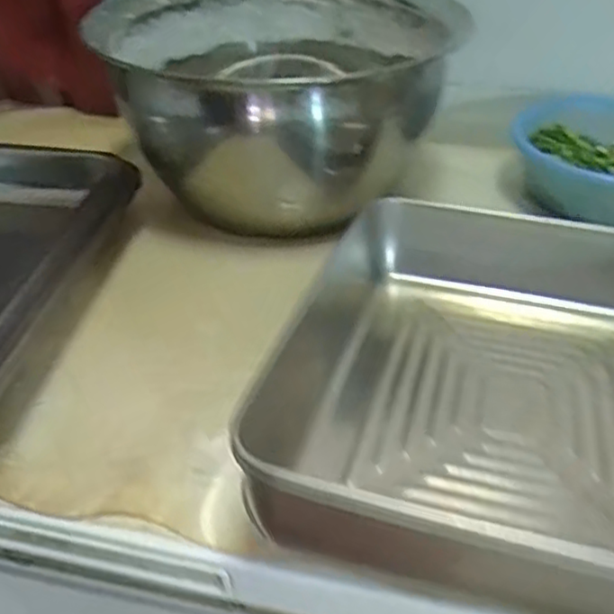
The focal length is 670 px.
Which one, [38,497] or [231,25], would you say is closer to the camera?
[38,497]

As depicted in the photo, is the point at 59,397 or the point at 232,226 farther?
the point at 232,226

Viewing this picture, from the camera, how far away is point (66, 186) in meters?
0.564

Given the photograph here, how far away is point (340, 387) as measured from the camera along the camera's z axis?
38.2 centimetres

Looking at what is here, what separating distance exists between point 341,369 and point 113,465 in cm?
14.5

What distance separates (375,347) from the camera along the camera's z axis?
423 mm

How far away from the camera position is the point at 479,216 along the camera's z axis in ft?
1.571

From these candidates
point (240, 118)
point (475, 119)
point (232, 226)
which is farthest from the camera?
point (475, 119)

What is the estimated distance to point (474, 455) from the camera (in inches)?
13.66

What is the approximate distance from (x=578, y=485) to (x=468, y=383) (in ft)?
0.288

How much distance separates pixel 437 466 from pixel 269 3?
1.649ft

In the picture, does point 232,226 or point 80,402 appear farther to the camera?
point 232,226

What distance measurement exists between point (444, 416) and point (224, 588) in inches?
5.99

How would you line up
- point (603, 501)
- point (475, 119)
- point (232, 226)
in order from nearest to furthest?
point (603, 501)
point (232, 226)
point (475, 119)

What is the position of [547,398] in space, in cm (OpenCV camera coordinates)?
(14.2, 5.4, 39.2)

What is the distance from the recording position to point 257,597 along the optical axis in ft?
1.200

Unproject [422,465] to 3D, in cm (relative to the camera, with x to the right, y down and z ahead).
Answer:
(5.8, 8.0, 33.7)

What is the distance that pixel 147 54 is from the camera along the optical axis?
0.632 m

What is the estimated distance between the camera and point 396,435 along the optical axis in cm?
35.2

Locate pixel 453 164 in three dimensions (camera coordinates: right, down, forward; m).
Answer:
(0.142, -0.139, 0.647)

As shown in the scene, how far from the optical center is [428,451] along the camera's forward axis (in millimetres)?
347

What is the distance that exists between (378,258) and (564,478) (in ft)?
0.707

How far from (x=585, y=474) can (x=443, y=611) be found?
0.100 meters
